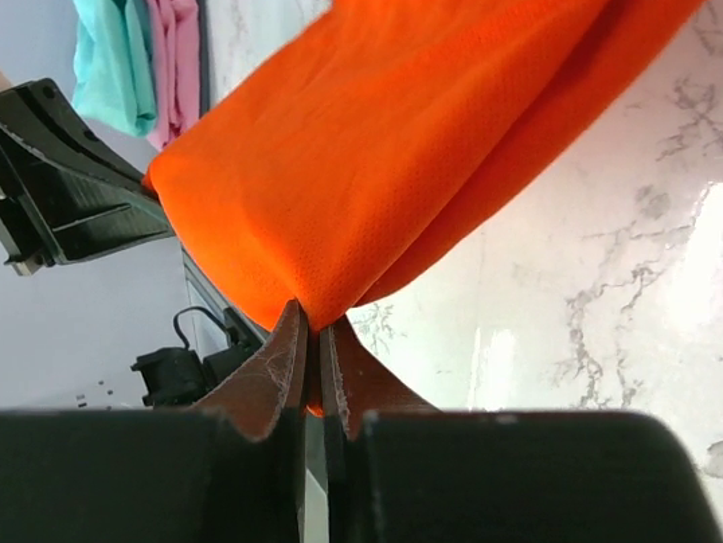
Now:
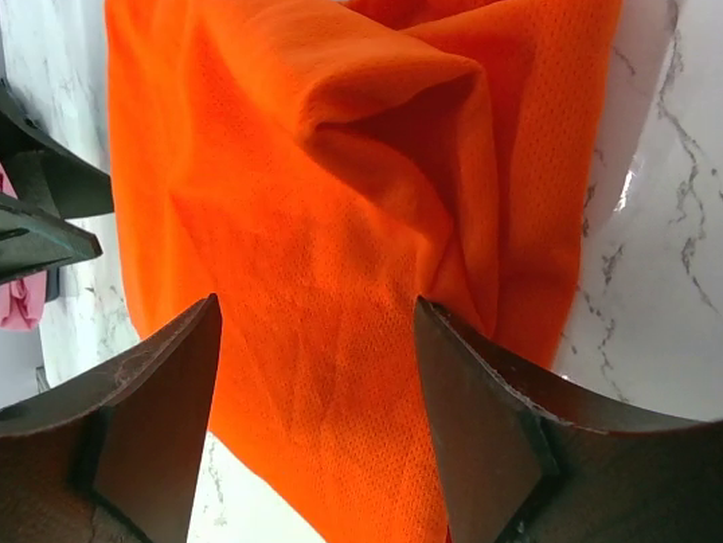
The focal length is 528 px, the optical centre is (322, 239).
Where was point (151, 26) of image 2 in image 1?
out of view
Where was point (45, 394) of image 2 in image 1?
on the gripper
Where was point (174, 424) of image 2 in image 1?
on the gripper
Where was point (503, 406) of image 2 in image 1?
on the gripper
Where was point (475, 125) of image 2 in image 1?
out of view
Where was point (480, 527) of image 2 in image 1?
on the gripper
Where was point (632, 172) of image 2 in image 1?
out of view
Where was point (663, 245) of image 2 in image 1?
out of view
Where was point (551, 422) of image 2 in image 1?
on the gripper
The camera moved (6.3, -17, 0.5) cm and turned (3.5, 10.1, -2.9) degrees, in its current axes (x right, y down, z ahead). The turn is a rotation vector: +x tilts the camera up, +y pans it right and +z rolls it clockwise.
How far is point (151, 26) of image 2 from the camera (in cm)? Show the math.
In image 1: out of view, so can't triangulate
Depth by eye: about 22.3 cm
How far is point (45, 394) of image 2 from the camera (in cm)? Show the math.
In image 1: it moves with the camera, so can't triangulate
Depth by eye: about 8.5 cm
